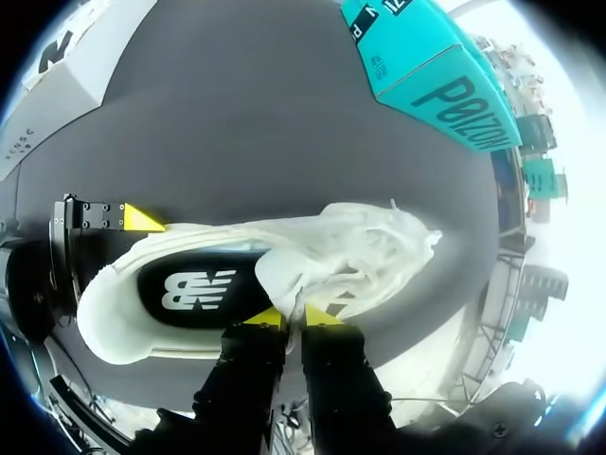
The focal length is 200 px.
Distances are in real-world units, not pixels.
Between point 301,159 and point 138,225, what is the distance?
0.158 meters

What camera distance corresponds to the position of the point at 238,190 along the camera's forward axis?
0.565 feet

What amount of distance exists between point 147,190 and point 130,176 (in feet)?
0.087

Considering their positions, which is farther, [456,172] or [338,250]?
[456,172]

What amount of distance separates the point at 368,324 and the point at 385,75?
1.064ft

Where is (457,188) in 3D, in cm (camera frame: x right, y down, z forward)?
(31.5, -8.1, 29.1)

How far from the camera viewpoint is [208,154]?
162 mm

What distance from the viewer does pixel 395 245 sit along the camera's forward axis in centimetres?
17.2

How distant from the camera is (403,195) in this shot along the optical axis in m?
0.235

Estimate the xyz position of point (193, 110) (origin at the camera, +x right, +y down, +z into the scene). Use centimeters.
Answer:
(-10.2, -11.8, 15.3)

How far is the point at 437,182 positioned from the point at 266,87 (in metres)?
0.291

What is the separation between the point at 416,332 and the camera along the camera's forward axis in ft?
0.864

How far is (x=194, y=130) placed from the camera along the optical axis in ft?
0.511

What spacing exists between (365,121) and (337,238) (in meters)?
0.161

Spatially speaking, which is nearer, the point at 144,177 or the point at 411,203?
the point at 144,177

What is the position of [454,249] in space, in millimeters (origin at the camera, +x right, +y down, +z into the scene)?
(295, 38, 289)

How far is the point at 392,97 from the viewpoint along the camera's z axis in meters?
0.204

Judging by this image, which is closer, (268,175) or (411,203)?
(268,175)

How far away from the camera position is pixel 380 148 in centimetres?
22.2

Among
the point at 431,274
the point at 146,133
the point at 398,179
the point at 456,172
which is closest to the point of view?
the point at 146,133

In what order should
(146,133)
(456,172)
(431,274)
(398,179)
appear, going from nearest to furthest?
1. (146,133)
2. (398,179)
3. (431,274)
4. (456,172)

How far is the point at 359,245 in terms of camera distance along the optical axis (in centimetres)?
16.4

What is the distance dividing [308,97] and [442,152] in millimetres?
267
